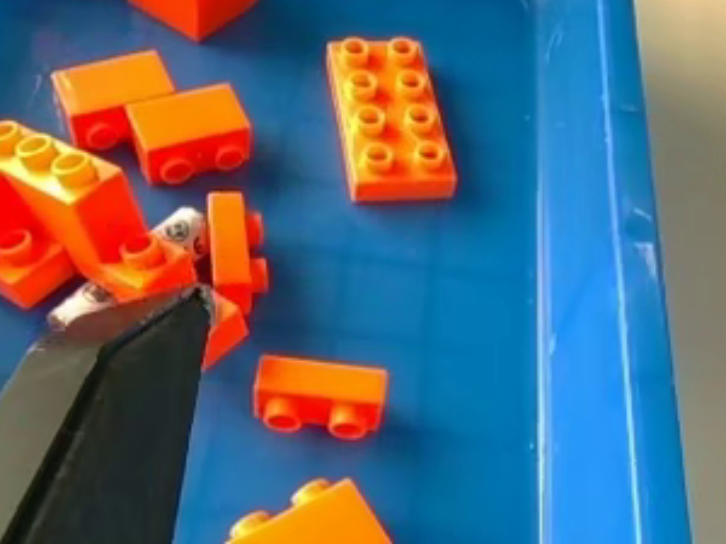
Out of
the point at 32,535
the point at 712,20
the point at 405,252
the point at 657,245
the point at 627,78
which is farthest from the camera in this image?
the point at 712,20

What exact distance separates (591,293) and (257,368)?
77 millimetres

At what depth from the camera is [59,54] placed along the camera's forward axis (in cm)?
29.3

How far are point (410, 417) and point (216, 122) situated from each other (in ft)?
0.313

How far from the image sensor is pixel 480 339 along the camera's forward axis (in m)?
0.247

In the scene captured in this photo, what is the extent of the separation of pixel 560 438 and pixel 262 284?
8.2 centimetres

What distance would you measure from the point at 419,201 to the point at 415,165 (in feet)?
0.035

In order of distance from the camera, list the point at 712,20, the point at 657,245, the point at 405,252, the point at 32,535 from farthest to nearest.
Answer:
1. the point at 712,20
2. the point at 405,252
3. the point at 657,245
4. the point at 32,535

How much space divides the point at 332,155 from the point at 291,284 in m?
0.047

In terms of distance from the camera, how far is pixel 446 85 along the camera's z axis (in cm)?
30.0

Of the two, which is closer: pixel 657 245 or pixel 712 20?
pixel 657 245

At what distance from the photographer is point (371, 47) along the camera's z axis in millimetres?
294

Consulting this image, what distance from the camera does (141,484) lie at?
84 mm

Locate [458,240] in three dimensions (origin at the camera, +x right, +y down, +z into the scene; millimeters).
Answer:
(27, -8, 265)

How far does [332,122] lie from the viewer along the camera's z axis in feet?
0.940

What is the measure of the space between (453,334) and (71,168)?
0.330 feet

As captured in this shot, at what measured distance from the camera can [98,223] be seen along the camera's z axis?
221 millimetres

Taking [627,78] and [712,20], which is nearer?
[627,78]

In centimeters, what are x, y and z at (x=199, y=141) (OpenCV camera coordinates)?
(-4.3, -3.4, 25.9)

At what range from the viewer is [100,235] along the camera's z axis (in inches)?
8.77

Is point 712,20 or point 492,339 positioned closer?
point 492,339

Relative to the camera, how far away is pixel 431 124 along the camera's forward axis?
0.273m

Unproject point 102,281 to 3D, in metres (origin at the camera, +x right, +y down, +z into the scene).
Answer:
(-0.061, 0.002, 0.231)
